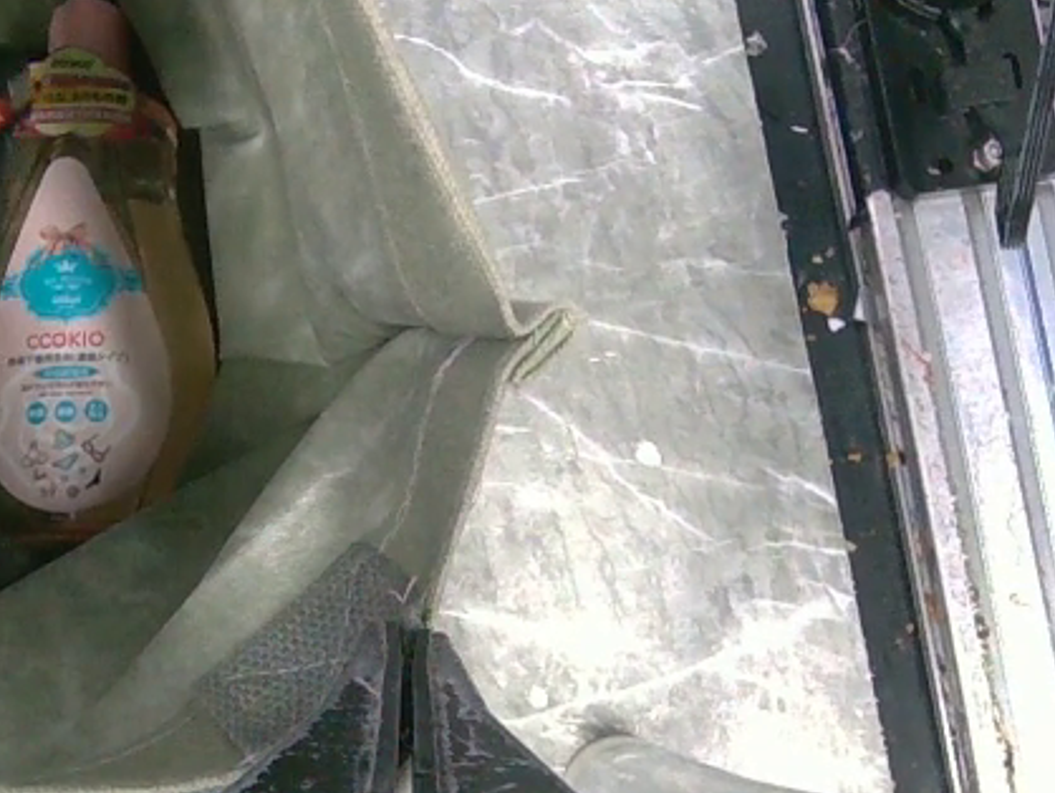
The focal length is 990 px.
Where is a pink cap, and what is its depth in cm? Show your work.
Location: (84, 23)
Edge pixels: (51, 18), (129, 40)
Size in the image = sqrt((129 - 51)^2 + (40 - 18)^2) = 81 px
Real size: about 3.0 cm
Distance from the camera = focal length * real size / size in the image = 990 * 3.0 / 81 = 36.7 cm
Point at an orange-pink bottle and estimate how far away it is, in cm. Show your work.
Location: (84, 402)
Edge pixels: (64, 540), (136, 91)
Size in the image = sqrt((136 - 64)^2 + (540 - 91)^2) = 455 px
Real size: about 16.9 cm
Distance from the camera = focal length * real size / size in the image = 990 * 16.9 / 455 = 36.8 cm
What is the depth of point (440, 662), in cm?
12.7
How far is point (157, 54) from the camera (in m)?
0.35
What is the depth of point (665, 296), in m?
0.40
